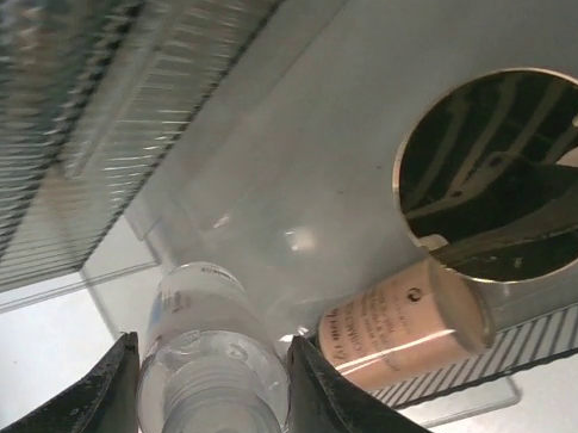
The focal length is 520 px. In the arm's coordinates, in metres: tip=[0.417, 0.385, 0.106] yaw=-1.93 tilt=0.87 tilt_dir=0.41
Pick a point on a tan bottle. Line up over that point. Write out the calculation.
Tan bottle: pixel (399, 328)
Going straight down, the gripper lands at: (218, 343)
Gap right in the image: about 0.033 m
Gap up in the image: about -0.003 m
Image right, in the arm's axes = (cos(yaw), sin(yaw)) = (cos(-1.93), sin(-1.93)) = (-0.352, -0.936)
Image up, in the arm's axes = (-sin(yaw), cos(yaw)) = (0.936, -0.352)
Move = gap right * image right + gap up * image up = 0.033 * (-0.352, -0.936) + (-0.003) * (0.936, -0.352) = (-0.014, -0.030) m
Goal = tip + move = (0.417, 0.385) + (-0.014, -0.030) = (0.403, 0.355) m
Distance to move = sqrt((-0.014)^2 + (-0.030)^2) = 0.033 m
Lined up to begin with (within 0.02 m)? 0.033 >= 0.02, so no
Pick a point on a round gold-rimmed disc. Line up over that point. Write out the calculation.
Round gold-rimmed disc: pixel (513, 172)
Going straight down, the gripper lands at: (218, 343)
Gap right in the image: about 0.061 m
Gap up in the image: about 0.050 m
Image right, in the arm's axes = (cos(yaw), sin(yaw)) = (cos(-1.93), sin(-1.93)) = (-0.352, -0.936)
Image up, in the arm's axes = (-sin(yaw), cos(yaw)) = (0.936, -0.352)
Move = gap right * image right + gap up * image up = 0.061 * (-0.352, -0.936) + 0.050 * (0.936, -0.352) = (0.025, -0.075) m
Goal = tip + move = (0.417, 0.385) + (0.025, -0.075) = (0.442, 0.310) m
Distance to move = sqrt(0.025^2 + (-0.075)^2) = 0.079 m
Lined up to begin with (within 0.02 m)? 0.079 >= 0.02, so no
